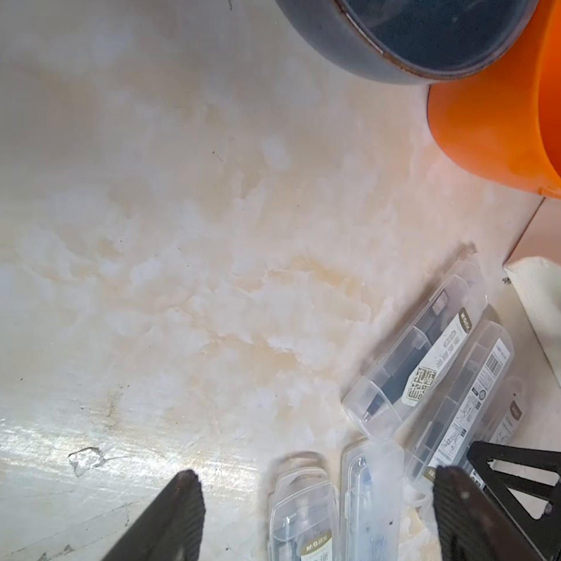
If I widen the canvas only on the side opposite where the orange cup lies relative to the gripper, do I extend the left or right edge?

left

Seen from the camera, to align the gripper with the orange cup, should I move the orange cup right or left?

left

